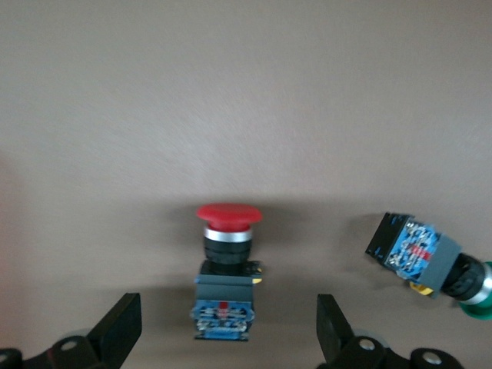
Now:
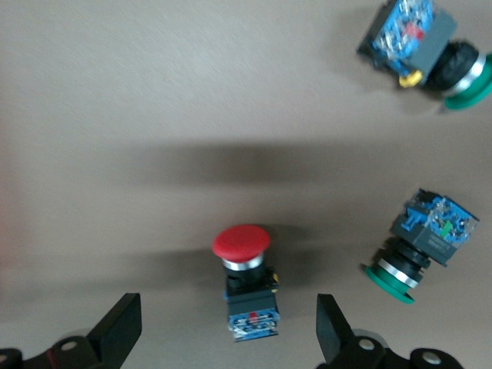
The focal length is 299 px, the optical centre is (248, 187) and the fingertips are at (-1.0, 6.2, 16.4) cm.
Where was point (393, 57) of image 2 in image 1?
[401, 274]
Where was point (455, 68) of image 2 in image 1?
[466, 286]
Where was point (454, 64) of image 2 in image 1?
[464, 284]
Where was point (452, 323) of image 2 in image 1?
out of view
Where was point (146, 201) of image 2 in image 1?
out of view
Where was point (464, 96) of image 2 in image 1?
[481, 307]
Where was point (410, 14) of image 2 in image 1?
[414, 237]
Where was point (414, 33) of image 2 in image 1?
[420, 254]
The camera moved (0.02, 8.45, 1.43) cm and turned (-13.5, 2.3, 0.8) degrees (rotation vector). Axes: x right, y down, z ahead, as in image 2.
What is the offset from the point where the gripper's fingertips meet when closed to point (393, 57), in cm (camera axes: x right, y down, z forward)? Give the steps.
Same point in image 1: (401, 274)
Lens distortion: small
Corrected for the turn = (401, 274) rotated by (13.5, -2.3, -0.8) degrees = (381, 198)
Shift in y = 198 - 57 = 141 px
Pixels from centre = 198 - 187 = 11 px
Depth = (focal length * move down - pixels from centre * move ahead) / shift = (299 * 8.45 - 11 * 1.43) / 141 = (2526.55 - 15.73) / 141 = 2510.82 / 141 = 17.8 cm
Right of the camera ≈ 8.7 cm
Down from the camera ≈ -7.9 cm
Offset = (right, down, depth) - fingertips = (8.7, -7.9, 17.8) - (-1.0, 6.2, 16.4) = (9.7, -14.1, 1.4) cm
Between the fingers? no
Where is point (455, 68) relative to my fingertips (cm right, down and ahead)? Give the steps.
Same point in image 1: (466, 286)
Lens distortion: small
Corrected for the turn = (466, 286) rotated by (13.5, -2.3, -0.8) degrees = (440, 208)
Shift in y = 208 - 68 = 140 px
Pixels from centre = 208 - 187 = 21 px
Depth = (focal length * move down - pixels from centre * move ahead) / shift = (299 * 8.45 - 21 * 1.43) / 140 = (2526.55 - 30.03) / 140 = 2496.52 / 140 = 17.8 cm
Right of the camera ≈ 12.5 cm
Down from the camera ≈ -7.3 cm
Offset = (right, down, depth) - fingertips = (12.5, -7.3, 17.8) - (-1.0, 6.2, 16.4) = (13.5, -13.5, 1.4) cm
Between the fingers? no
